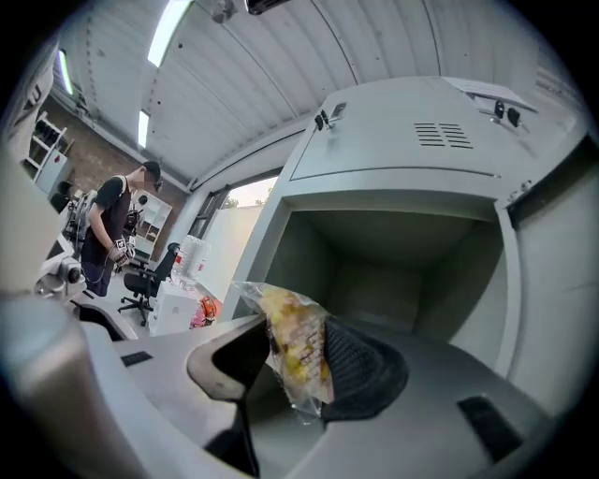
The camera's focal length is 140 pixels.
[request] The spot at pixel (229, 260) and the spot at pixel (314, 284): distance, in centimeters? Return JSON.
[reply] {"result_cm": 147.5}
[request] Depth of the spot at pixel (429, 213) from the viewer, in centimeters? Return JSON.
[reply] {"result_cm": 10.5}
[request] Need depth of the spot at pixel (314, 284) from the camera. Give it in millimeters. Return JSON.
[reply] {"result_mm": 359}
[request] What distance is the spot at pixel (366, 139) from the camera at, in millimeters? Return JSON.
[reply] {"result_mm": 154}
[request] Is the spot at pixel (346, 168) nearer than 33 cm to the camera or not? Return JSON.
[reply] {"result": true}
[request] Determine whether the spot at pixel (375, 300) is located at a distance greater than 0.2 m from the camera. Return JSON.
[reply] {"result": true}
